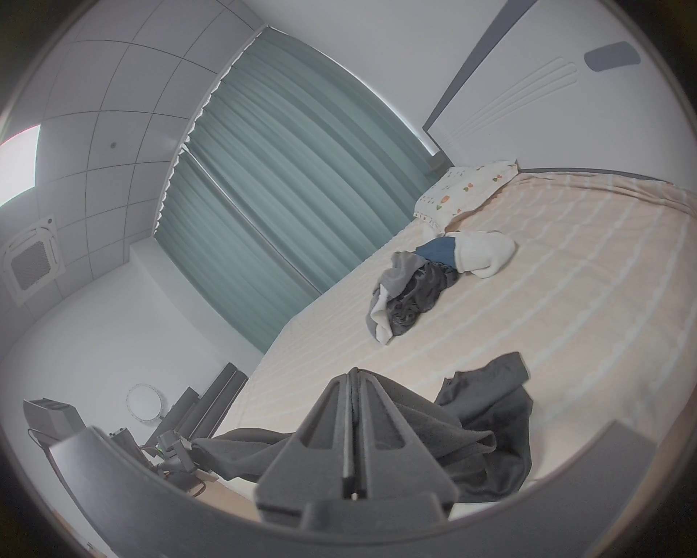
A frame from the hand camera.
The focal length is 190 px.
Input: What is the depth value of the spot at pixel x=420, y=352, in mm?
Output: I'd estimate 383 mm.
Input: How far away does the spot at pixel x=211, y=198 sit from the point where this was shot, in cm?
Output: Its depth is about 179 cm.
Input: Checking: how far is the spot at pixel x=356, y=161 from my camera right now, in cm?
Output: That's 146 cm.
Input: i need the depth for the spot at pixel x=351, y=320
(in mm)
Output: It's about 783 mm away.
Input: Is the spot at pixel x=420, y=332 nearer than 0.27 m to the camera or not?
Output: no
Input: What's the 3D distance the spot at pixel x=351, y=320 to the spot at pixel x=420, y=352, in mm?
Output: Close to 426 mm.
